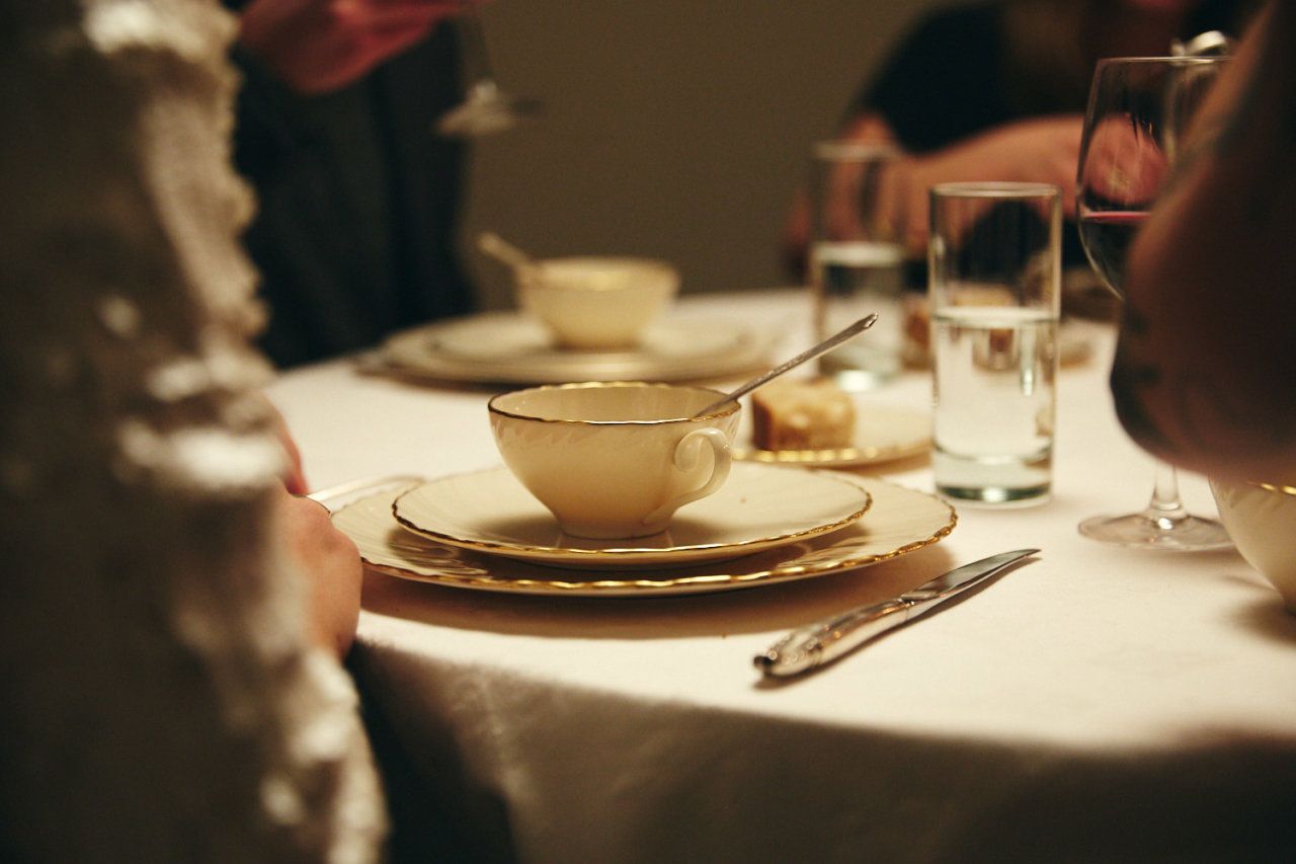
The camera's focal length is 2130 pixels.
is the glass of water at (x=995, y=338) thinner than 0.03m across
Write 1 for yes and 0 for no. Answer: 0
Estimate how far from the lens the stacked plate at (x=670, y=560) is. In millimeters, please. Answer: 836
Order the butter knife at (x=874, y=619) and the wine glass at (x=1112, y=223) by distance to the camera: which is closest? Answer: butter knife
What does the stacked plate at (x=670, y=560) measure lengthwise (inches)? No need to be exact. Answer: 10
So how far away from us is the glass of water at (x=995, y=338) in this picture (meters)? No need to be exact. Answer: 1.01
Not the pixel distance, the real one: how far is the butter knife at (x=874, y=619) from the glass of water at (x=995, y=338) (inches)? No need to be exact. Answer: 10
